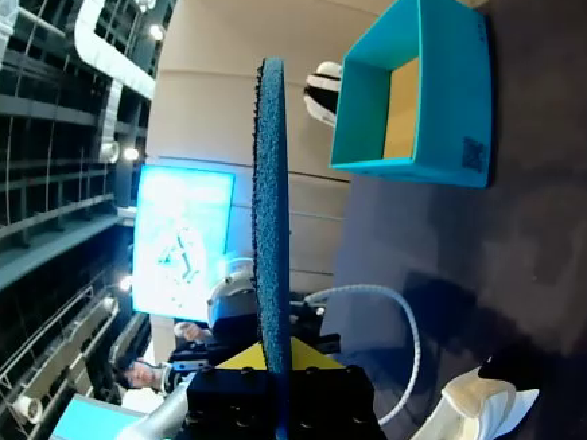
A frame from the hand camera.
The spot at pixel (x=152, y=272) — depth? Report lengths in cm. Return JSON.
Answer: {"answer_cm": 174.9}
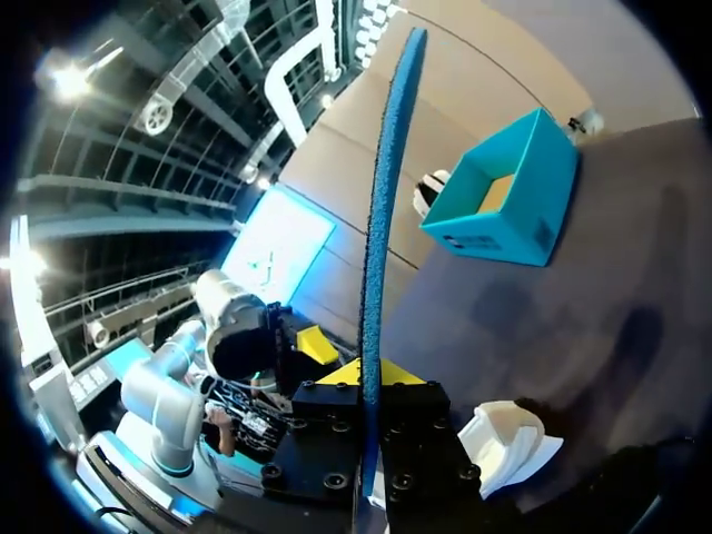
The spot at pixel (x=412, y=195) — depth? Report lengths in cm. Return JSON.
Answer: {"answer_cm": 195.9}
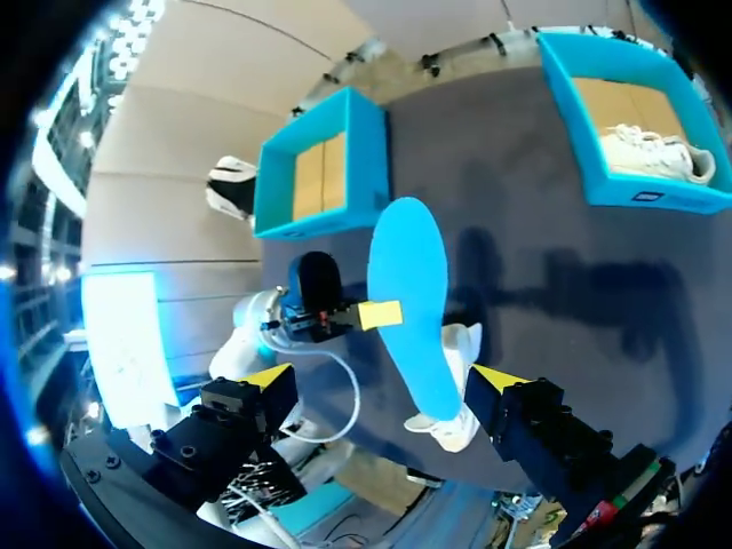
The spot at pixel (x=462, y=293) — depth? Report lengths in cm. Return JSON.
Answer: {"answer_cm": 43.7}
